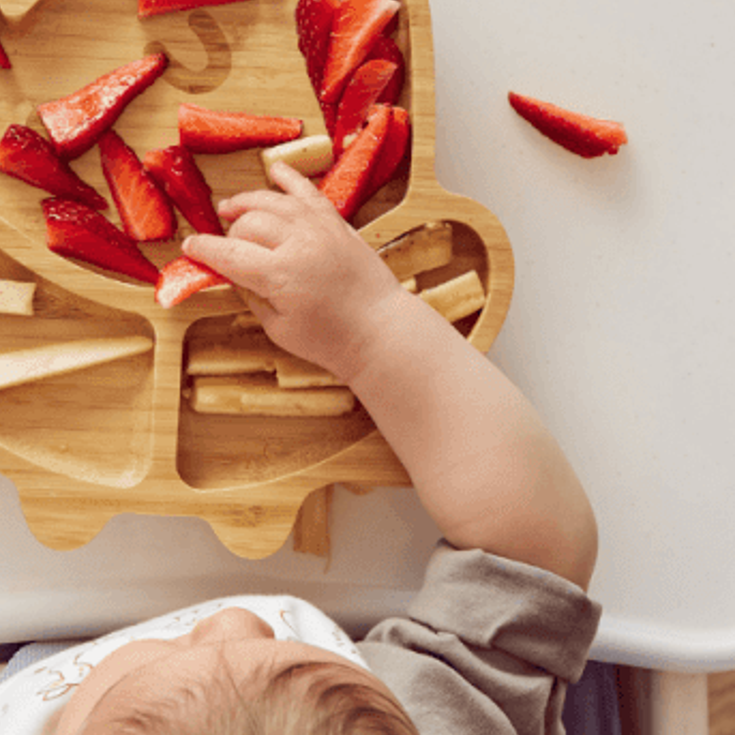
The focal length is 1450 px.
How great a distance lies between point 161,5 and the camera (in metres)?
0.67

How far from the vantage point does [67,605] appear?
0.72 meters

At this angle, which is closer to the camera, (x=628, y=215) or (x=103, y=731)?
(x=103, y=731)

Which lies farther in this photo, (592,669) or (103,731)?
(592,669)

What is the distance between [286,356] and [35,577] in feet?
0.57

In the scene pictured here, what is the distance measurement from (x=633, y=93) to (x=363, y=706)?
1.16 ft

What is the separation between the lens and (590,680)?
2.60 ft

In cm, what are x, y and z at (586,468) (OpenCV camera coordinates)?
(11, 5, 77)

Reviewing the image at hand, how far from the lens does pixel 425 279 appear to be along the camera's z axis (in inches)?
28.0

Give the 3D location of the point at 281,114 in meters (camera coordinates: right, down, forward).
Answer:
(-0.04, -0.12, 0.69)

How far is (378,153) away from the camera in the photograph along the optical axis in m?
0.68

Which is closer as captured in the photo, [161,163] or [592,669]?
[161,163]

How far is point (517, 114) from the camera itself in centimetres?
75

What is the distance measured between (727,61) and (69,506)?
0.41 meters

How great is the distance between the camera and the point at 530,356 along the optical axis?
76 cm

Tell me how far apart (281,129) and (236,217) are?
47 millimetres

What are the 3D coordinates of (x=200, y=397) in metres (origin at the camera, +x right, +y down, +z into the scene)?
(-0.08, 0.01, 0.69)

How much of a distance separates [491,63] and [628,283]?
0.13 meters

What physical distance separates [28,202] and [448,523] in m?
0.25

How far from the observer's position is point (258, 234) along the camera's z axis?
668 mm

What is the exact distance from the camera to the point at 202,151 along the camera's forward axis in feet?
2.24
